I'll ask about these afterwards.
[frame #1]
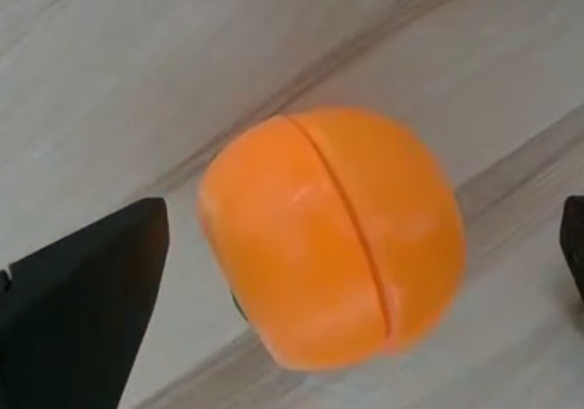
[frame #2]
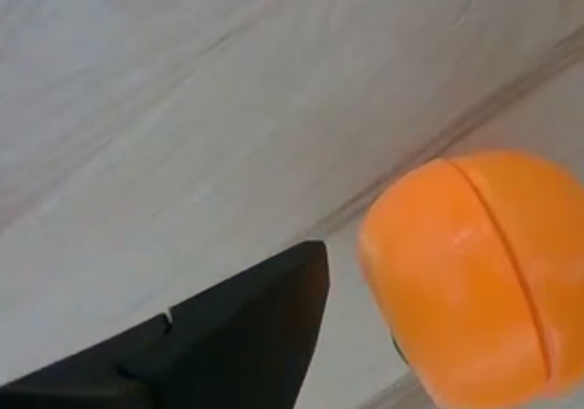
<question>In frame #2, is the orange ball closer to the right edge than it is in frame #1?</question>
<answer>yes</answer>
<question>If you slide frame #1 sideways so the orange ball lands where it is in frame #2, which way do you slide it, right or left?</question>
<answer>right</answer>
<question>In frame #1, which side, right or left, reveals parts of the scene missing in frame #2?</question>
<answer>right</answer>
